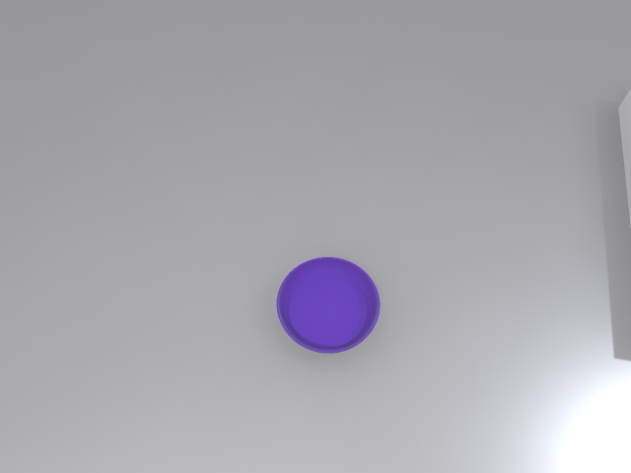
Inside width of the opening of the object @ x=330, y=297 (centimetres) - 5.8 cm
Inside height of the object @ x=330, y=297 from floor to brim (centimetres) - 1.1 cm
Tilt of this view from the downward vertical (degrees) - 30°
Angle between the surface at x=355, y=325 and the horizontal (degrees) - 0°
